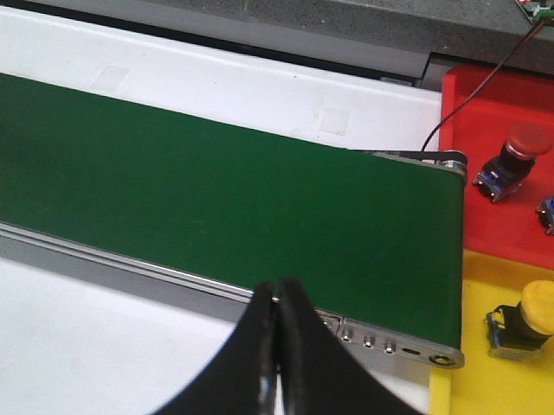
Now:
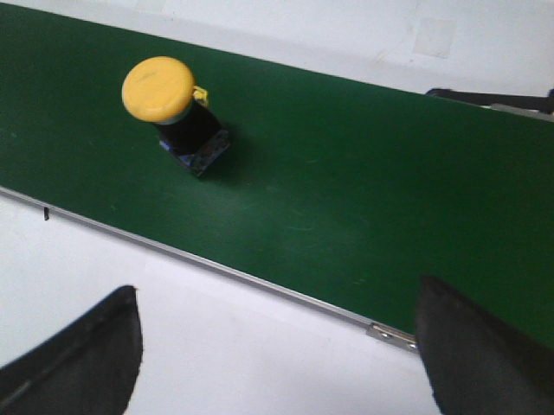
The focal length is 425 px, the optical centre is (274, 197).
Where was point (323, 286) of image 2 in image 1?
[252, 280]
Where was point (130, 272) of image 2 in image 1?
[67, 303]
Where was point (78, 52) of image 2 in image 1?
[41, 108]
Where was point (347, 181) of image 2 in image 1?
[271, 202]
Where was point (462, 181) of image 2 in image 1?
[357, 202]
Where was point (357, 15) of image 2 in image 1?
[276, 104]
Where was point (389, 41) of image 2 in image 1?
[301, 123]
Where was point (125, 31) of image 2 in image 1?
[86, 95]
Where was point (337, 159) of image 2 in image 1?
[262, 187]
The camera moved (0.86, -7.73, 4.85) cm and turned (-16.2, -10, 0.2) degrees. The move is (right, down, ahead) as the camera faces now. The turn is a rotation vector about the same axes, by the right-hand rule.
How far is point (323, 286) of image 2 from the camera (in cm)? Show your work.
Same point in image 1: (252, 280)
Lens distortion: small
With the camera's turn undone = (252, 280) rotated by (16.2, 10, -0.2) degrees = (327, 158)
Disparity in y = 158 - 286 = -128 px
Pixels from centre = 158 - 197 = -39 px
Depth = (focal length * move down - pixels from centre * move ahead) / disparity = (425 * (-7.73) - (-39) * 4.85) / (-128) = (-3285.25 - (-189.15)) / (-128) = -3096.1 / (-128) = 24.2 cm
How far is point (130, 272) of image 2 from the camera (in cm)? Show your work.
Same point in image 1: (67, 303)
Lens distortion: small
With the camera's turn undone = (67, 303) rotated by (16.2, 10, -0.2) degrees = (157, 178)
Disparity in y = 178 - 272 = -94 px
Pixels from centre = 178 - 197 = -19 px
Depth = (focal length * move down - pixels from centre * move ahead) / disparity = (425 * (-7.73) - (-19) * 4.85) / (-94) = (-3285.25 - (-92.15)) / (-94) = -3193.1 / (-94) = 34.0 cm
